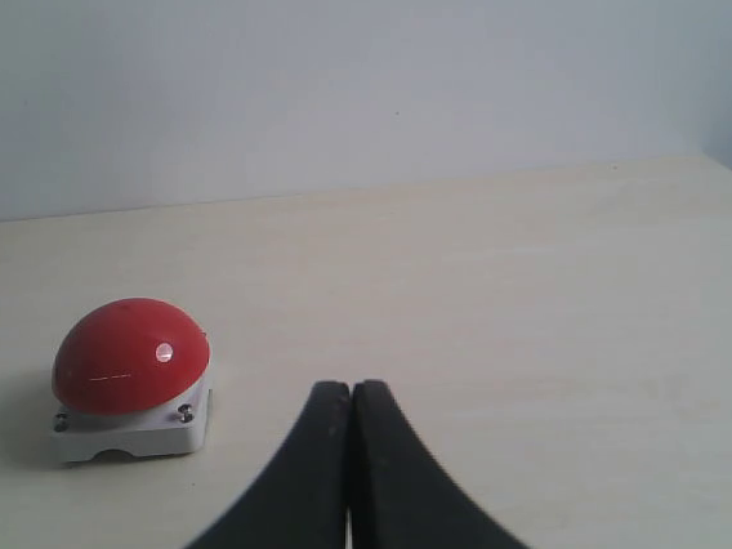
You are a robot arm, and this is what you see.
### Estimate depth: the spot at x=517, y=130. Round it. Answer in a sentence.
The z-distance from the camera to the spot at x=517, y=130 is 69 cm.

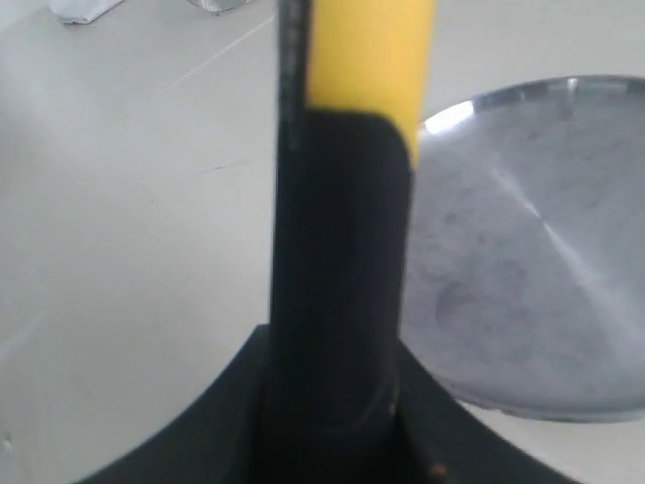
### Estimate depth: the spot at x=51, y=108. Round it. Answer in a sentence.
The z-distance from the camera to the spot at x=51, y=108 is 84 cm.

